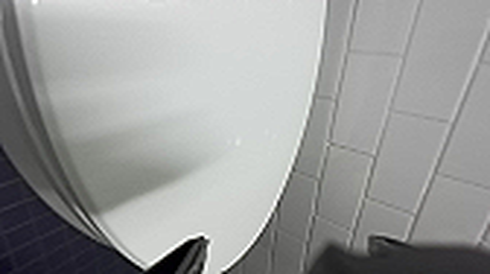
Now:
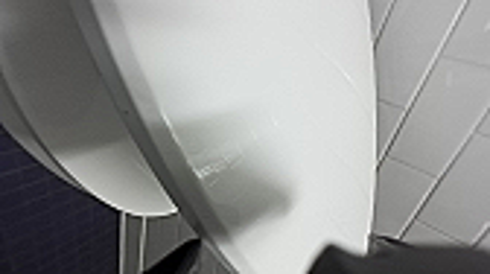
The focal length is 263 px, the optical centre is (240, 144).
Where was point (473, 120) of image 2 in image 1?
out of view
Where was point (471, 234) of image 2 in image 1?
out of view
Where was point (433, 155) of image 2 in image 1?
out of view
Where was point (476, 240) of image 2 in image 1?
out of view
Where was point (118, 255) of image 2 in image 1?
out of view
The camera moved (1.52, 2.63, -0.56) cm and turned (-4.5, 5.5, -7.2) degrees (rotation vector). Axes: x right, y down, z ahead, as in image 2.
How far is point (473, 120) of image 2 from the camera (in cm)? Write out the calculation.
Match in image 1: out of view, so can't triangulate
Depth by eye ~ 33.6 cm
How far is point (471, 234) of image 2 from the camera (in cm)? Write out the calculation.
Match in image 1: out of view, so can't triangulate
Depth by eye ~ 37.0 cm
